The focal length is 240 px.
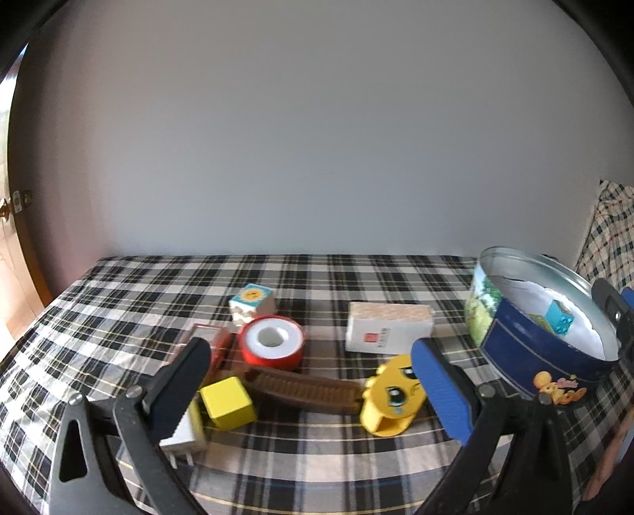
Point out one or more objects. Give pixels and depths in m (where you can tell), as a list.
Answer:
- door (16, 222)
- pale wall (317, 139): 0.323 m

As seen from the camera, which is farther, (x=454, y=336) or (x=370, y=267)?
(x=370, y=267)

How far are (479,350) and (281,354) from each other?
20.3cm

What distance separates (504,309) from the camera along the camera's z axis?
168 millimetres

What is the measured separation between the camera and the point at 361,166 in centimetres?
34.2

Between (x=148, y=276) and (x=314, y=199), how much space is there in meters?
0.30

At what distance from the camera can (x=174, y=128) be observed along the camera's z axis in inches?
11.99

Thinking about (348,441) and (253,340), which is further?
(253,340)

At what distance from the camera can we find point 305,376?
0.17 meters

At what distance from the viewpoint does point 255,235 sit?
1.288 feet

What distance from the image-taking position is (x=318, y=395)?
160 millimetres

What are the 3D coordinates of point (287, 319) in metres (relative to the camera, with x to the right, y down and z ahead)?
(-0.021, 0.045, 0.221)

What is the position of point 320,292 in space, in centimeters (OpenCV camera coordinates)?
(1.4, 2.7, 30.5)

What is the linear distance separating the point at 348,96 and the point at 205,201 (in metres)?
0.28

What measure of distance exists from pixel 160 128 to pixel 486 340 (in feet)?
1.79

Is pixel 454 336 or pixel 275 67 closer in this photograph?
pixel 454 336

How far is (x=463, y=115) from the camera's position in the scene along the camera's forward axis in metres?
0.28

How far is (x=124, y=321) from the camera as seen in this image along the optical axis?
235 mm
